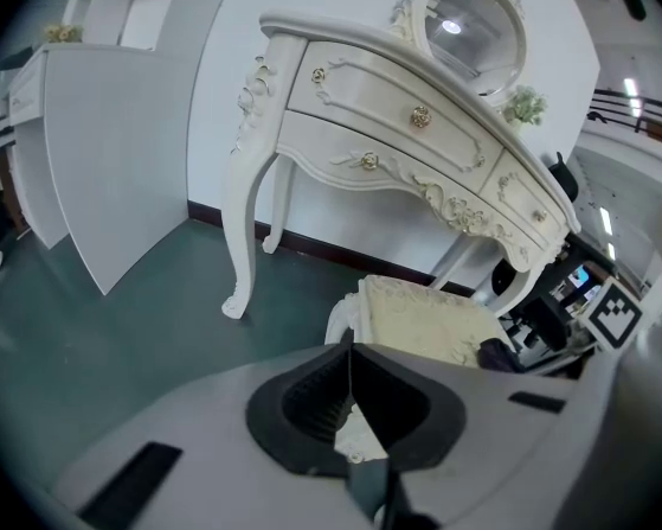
- est. distance the spot at (331, 93) to the seat @ (422, 318) (cm): 35.5
- farther item, the spot at (331, 93) vs the spot at (397, 135): spot at (397, 135)
- the seat @ (422, 318) camera distance (cm): 23.6
- foreground pick, the spot at (203, 261) vs the spot at (288, 138): spot at (288, 138)
- larger camera distance the spot at (329, 177) or the spot at (243, 342): spot at (243, 342)
- line length the spot at (288, 138) to the spot at (329, 177) (cm): 9.8
- depth to the spot at (505, 339) (cm): 25.4
